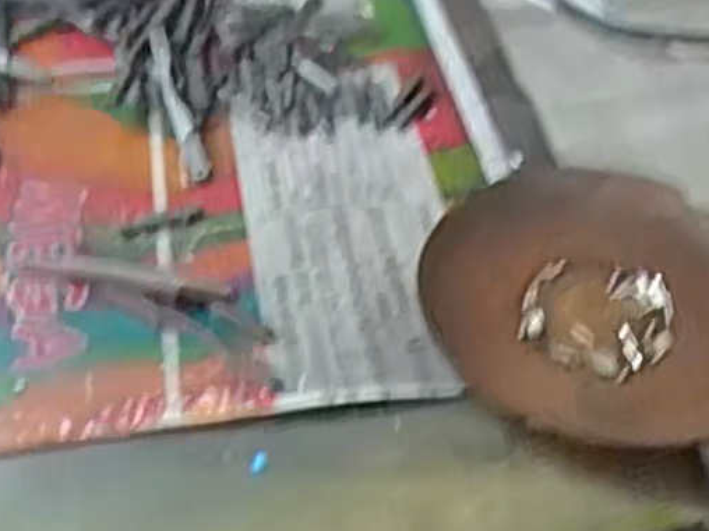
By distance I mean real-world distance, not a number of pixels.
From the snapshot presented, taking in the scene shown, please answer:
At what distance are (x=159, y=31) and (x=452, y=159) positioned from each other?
0.134 m

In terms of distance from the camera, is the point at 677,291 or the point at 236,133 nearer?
the point at 677,291

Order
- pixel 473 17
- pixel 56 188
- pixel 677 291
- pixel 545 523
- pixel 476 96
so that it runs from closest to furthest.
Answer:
pixel 545 523 < pixel 677 291 < pixel 56 188 < pixel 476 96 < pixel 473 17

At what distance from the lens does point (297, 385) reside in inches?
12.11

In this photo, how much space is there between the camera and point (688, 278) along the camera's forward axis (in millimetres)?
331

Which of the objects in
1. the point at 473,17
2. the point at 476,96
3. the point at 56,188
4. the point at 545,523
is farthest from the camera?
the point at 473,17

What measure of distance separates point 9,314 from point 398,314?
125mm

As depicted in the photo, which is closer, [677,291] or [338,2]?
[677,291]

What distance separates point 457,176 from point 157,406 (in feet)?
0.478

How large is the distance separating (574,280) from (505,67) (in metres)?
0.135

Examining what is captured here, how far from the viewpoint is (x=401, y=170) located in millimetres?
384

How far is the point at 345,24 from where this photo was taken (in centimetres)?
45.0

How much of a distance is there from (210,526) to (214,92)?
0.195m

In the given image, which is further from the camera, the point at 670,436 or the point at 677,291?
the point at 677,291

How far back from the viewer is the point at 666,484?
0.290m

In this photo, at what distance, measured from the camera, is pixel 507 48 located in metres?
0.446

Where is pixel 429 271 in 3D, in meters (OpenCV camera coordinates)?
(0.024, 0.002, 0.324)

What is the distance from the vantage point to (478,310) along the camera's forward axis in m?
0.319

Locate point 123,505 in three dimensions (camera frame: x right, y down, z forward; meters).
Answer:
(-0.063, 0.066, 0.282)

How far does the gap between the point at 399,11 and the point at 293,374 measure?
0.214 meters

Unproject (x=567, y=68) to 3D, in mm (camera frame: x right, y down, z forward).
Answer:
(91, -84, 436)

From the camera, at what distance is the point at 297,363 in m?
0.314

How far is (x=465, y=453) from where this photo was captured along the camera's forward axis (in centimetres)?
29.2
